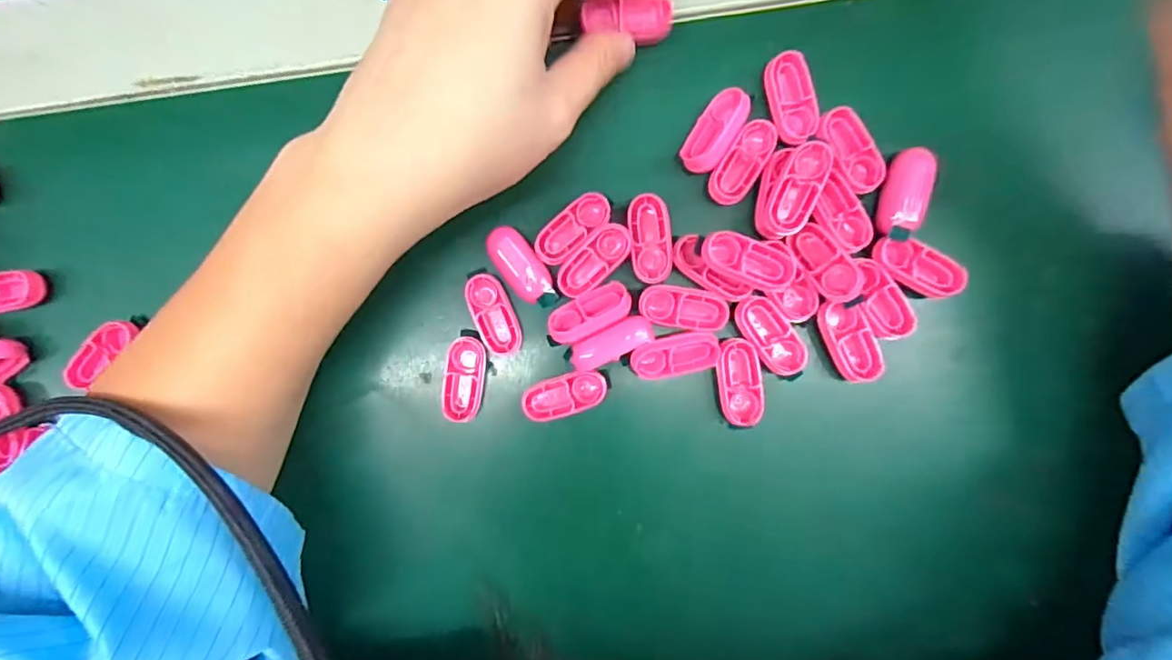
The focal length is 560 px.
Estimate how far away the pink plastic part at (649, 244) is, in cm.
22.1
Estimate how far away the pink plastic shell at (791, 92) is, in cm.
21.6
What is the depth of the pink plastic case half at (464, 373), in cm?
22.5
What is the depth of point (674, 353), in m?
0.22
